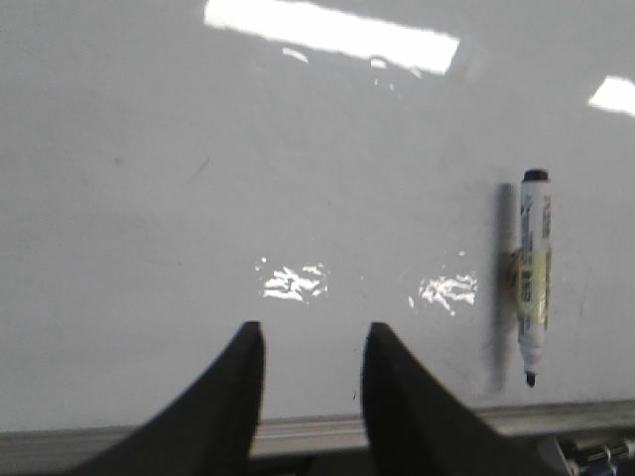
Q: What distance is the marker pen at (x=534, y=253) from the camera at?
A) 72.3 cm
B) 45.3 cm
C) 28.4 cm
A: C)
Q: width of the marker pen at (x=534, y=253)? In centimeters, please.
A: 1.8 cm
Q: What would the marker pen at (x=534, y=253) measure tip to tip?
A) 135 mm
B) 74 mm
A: A)
